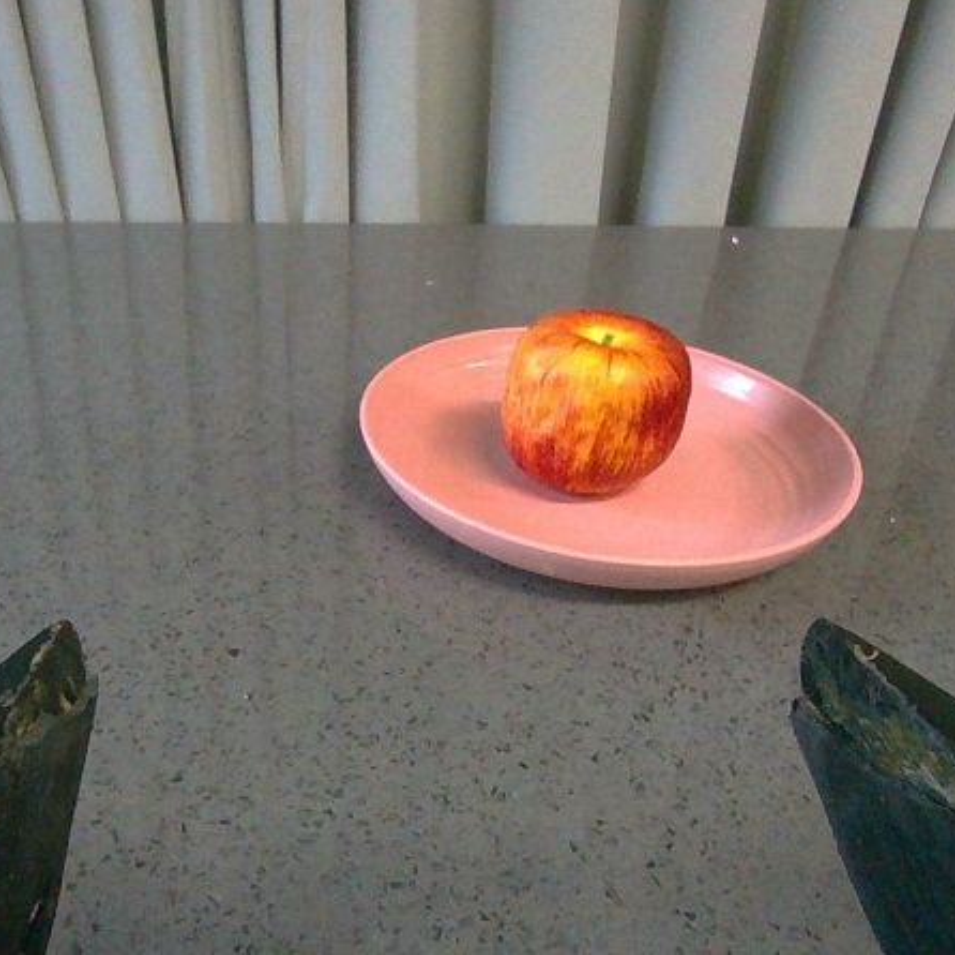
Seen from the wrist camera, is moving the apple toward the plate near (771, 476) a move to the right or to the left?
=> right
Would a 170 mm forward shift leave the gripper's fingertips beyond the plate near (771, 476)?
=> No
